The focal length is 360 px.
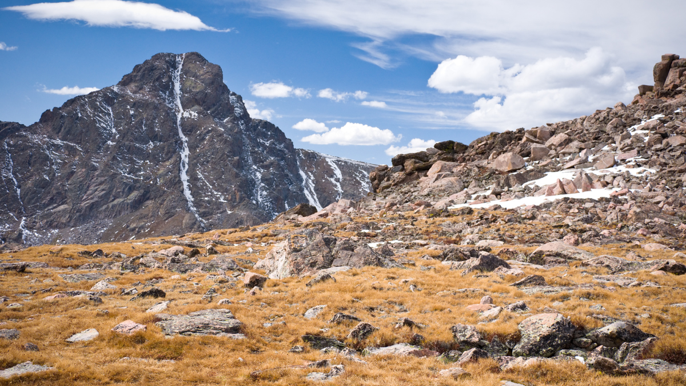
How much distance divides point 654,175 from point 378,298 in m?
47.3

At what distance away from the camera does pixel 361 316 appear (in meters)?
17.1

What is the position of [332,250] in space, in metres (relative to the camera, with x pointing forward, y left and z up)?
(28.19, 0.83, -4.54)

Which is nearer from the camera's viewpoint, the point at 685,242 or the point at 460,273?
the point at 460,273

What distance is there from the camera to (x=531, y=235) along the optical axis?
3525 centimetres

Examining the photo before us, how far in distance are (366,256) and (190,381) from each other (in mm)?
17635

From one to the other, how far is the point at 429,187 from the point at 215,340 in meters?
62.0

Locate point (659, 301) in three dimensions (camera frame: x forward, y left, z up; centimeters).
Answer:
(1609, -1422, -488)

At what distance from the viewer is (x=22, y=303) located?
1750 centimetres

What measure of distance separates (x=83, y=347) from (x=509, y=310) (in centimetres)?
1691

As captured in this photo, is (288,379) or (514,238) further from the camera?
(514,238)

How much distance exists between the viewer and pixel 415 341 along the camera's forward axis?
1436 centimetres

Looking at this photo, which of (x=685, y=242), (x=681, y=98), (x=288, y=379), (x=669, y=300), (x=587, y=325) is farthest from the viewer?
(x=681, y=98)

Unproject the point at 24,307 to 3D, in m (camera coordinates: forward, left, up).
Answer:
(16.80, 14.95, -5.39)

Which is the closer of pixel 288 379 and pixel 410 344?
pixel 288 379

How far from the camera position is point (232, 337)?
14516mm

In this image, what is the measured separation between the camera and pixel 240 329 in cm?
1534

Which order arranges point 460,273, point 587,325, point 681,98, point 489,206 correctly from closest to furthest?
point 587,325
point 460,273
point 489,206
point 681,98

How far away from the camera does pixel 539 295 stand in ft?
60.1

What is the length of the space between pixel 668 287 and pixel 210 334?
2155 cm

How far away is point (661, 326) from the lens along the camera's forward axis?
536 inches

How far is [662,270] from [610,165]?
3977 cm

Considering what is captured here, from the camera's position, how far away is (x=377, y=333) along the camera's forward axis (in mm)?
14867
